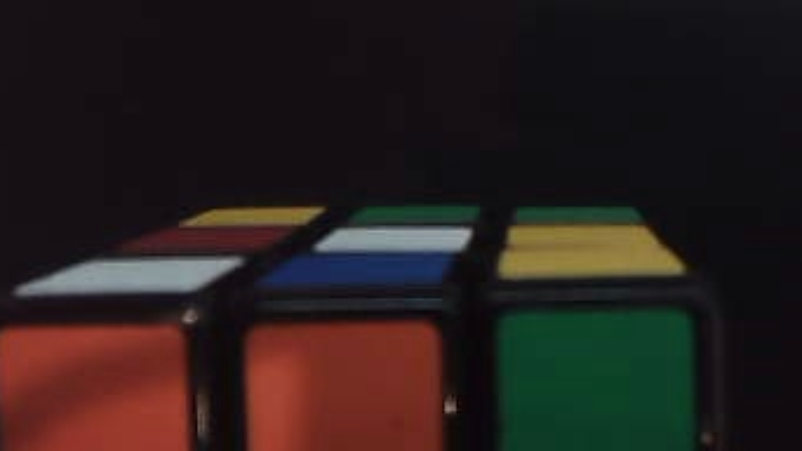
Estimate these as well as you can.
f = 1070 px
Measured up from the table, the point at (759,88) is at 0.000m.
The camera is 0.256m above the table.
